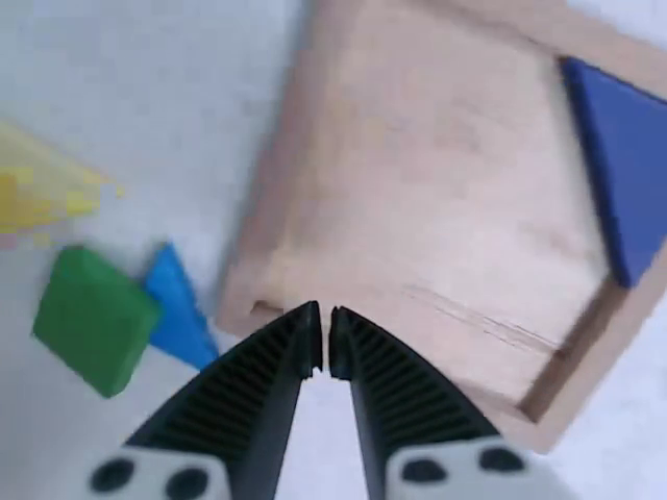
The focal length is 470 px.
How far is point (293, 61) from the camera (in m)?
0.130
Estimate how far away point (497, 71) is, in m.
0.130
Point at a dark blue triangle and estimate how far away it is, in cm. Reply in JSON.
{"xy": [620, 177], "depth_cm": 13.3}
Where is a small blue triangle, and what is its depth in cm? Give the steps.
Location: (178, 314)
Opposite edges: (149, 261), (193, 366)
Apparent span = √((193 − 149)² + (366 − 261)²) = 114 px
Real span ≈ 3.7 cm
Distance from the camera = focal length × real span / apparent span = 470 × 3.7 / 114 = 15.3 cm
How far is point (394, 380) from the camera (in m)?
0.099
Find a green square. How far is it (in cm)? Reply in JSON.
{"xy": [89, 318], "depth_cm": 14.5}
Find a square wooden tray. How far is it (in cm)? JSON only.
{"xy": [417, 208], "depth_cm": 14.3}
